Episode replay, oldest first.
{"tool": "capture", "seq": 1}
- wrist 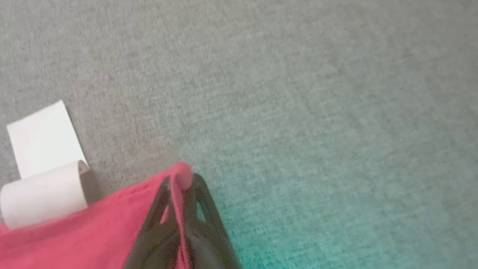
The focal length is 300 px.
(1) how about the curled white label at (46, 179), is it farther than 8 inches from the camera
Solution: no
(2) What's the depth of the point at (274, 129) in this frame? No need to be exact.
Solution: 5 inches
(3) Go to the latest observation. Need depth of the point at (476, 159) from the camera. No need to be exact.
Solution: 5 inches
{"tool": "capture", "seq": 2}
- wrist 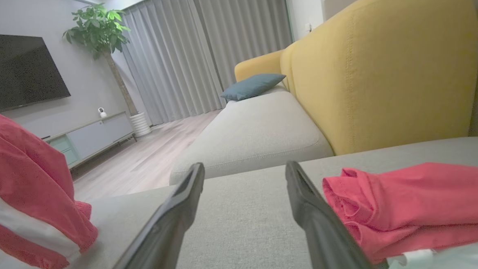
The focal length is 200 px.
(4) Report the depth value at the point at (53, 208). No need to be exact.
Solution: 10 inches
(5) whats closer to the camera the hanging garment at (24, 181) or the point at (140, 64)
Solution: the hanging garment at (24, 181)
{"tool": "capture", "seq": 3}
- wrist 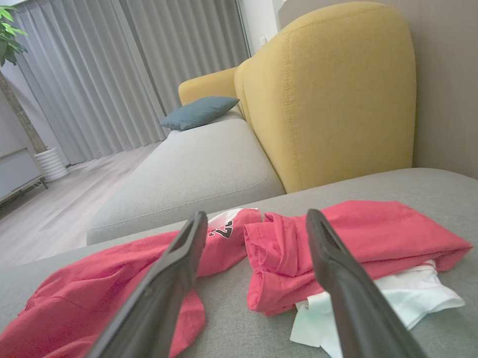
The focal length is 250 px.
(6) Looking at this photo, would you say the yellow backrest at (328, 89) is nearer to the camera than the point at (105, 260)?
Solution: no
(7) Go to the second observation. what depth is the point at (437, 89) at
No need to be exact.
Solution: 17 inches
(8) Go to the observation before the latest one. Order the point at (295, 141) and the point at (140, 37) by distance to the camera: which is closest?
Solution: the point at (295, 141)
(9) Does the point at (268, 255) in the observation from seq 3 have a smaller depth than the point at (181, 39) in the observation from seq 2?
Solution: yes
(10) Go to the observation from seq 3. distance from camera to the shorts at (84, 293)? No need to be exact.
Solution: 9 inches
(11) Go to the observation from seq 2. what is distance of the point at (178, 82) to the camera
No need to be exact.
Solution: 155 inches
